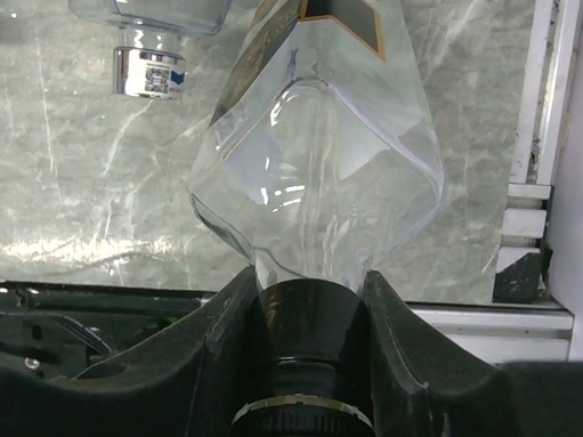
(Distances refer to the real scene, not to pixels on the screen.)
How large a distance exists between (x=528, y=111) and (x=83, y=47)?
0.296 metres

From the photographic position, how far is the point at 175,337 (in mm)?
92

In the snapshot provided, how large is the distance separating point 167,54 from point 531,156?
0.843 ft

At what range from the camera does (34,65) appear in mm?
324

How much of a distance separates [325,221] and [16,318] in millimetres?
313

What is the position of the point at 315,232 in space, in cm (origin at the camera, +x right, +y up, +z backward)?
(0.6, -0.3, -12.6)

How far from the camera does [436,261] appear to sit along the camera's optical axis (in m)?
0.346

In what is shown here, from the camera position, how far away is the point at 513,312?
355 millimetres

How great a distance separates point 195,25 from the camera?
240 millimetres

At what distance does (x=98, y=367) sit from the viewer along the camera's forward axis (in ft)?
0.264

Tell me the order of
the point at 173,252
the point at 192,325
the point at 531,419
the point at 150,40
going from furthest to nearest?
the point at 173,252
the point at 150,40
the point at 192,325
the point at 531,419

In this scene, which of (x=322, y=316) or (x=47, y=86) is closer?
(x=322, y=316)

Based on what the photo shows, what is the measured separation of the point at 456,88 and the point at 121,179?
0.231m

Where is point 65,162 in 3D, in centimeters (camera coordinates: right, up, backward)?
(-14.8, 3.7, -33.7)

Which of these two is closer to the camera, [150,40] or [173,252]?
[150,40]

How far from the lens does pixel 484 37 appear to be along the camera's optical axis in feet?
1.024

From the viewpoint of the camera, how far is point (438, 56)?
315 mm

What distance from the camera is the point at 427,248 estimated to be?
0.344m

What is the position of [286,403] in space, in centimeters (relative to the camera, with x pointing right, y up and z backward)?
(-0.1, -3.6, -9.7)

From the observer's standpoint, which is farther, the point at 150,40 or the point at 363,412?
the point at 150,40

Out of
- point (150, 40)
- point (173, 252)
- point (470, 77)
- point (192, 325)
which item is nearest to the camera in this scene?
point (192, 325)

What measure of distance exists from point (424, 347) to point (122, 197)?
0.293 metres

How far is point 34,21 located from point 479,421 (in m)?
0.356
